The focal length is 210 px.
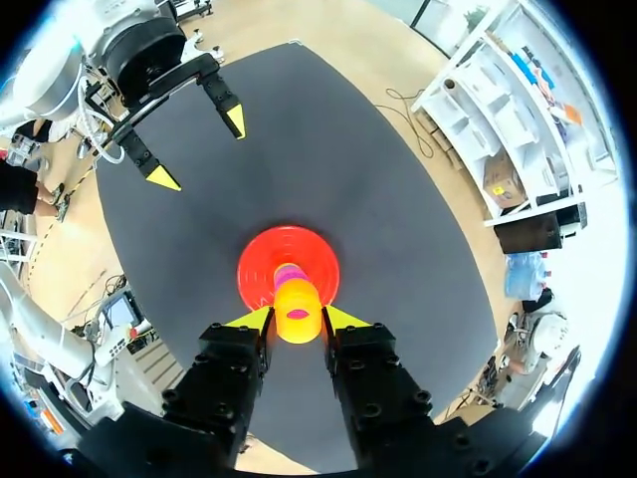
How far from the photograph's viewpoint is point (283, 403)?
1.057 ft

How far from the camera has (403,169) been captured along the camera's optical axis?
406 mm

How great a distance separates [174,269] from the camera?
0.332 meters

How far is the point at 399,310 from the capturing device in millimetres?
371

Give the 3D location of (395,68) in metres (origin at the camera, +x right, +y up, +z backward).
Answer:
(0.804, 1.481, -1.332)

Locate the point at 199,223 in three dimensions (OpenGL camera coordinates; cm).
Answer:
(-19.3, 1.7, -34.8)

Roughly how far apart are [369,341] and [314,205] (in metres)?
0.314

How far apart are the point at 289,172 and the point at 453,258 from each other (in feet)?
1.340

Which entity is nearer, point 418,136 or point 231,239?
point 231,239

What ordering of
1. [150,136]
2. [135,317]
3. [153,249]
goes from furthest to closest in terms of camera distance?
1. [135,317]
2. [150,136]
3. [153,249]

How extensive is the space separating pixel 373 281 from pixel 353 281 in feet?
0.131

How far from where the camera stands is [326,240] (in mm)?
370

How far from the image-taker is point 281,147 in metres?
0.381

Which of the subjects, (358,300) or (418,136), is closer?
(358,300)

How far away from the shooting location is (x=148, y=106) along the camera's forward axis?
0.135 metres

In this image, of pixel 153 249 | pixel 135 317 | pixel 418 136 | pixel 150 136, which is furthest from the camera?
pixel 418 136

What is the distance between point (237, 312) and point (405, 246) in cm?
34.1

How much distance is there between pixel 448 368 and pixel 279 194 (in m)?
0.598

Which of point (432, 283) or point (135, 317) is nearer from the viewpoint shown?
point (432, 283)

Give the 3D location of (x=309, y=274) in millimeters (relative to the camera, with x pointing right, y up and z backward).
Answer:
(5, -67, -336)

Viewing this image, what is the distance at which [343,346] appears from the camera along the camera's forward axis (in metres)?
0.074

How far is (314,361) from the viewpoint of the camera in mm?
342

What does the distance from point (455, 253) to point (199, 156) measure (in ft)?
1.951
